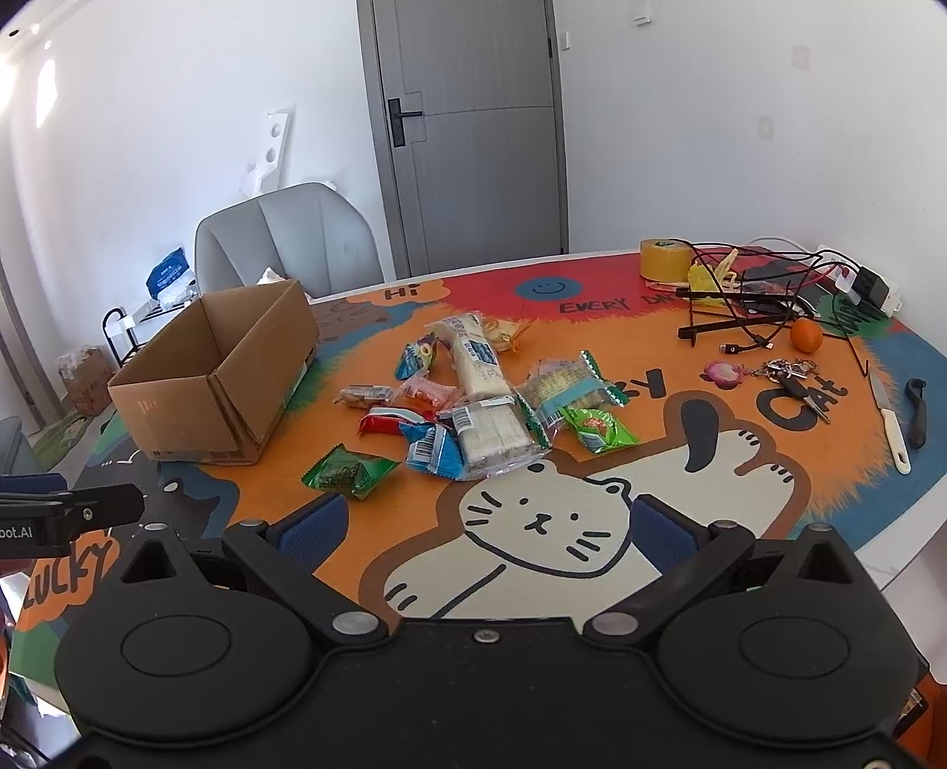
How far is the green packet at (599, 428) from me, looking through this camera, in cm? 31.8 centimeters
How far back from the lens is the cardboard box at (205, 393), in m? 0.300 meters
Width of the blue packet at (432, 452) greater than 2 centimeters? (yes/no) yes
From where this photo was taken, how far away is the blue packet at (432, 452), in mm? 318 millimeters
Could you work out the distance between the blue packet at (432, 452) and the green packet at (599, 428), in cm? 12.4 centimeters
